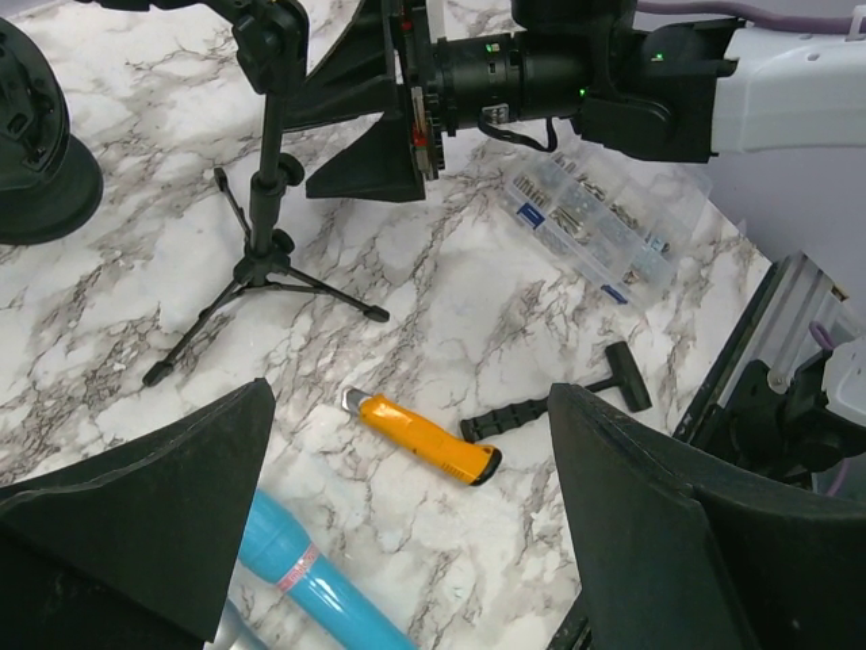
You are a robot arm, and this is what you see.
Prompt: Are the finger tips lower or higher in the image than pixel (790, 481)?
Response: Higher.

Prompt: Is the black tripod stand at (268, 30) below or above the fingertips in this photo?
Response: Above.

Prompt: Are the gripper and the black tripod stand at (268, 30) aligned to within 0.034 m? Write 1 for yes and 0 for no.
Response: 0

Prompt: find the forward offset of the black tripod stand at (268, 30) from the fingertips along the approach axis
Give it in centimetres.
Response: About 14.4 cm.

